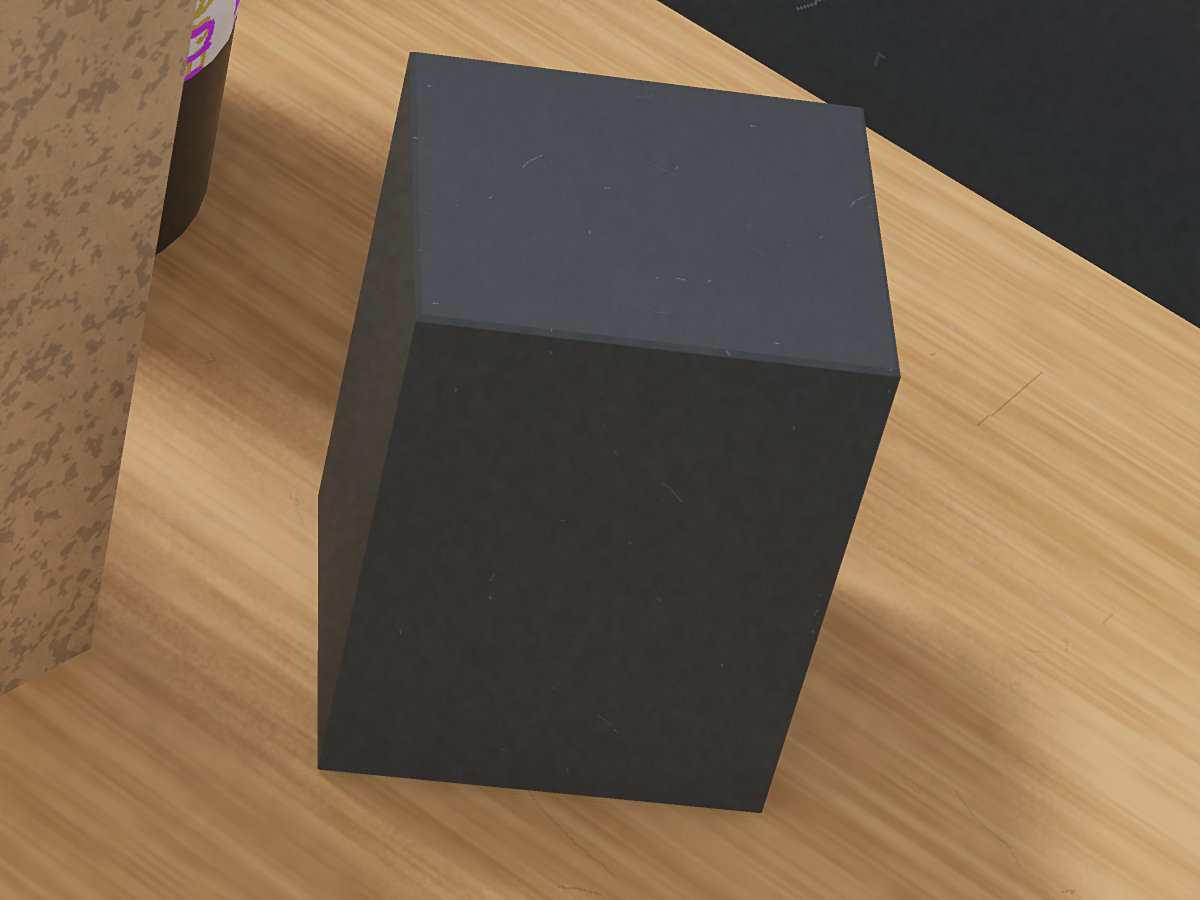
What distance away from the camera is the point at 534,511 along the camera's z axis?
676 millimetres

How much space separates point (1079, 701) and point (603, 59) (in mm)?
179

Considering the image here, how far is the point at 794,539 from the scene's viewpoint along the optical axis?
68.2 cm

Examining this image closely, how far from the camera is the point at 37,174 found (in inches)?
24.92

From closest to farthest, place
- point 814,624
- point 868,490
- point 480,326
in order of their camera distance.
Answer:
point 480,326
point 814,624
point 868,490

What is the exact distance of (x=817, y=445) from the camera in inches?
26.35

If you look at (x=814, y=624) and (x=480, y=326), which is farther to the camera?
(x=814, y=624)

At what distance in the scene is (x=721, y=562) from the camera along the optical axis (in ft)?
2.248

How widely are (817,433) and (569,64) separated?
0.211 m

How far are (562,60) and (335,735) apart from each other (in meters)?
0.200

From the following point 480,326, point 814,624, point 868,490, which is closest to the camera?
point 480,326

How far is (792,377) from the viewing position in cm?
66.0

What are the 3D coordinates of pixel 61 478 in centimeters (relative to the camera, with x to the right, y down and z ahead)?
(-8.3, 0.4, 68.6)

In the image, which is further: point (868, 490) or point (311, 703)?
point (868, 490)

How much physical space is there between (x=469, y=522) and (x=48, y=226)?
3.20 inches

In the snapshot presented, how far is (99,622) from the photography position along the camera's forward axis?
0.729 m

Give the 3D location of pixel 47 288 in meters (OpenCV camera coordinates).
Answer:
(-0.081, -0.024, 0.652)

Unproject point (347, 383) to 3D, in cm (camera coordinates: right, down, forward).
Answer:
(-4.1, -1.1, 73.2)

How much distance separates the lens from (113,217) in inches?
25.73

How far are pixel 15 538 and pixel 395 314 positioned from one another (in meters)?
0.069

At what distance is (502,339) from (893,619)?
0.138 meters

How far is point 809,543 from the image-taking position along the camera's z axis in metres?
0.683
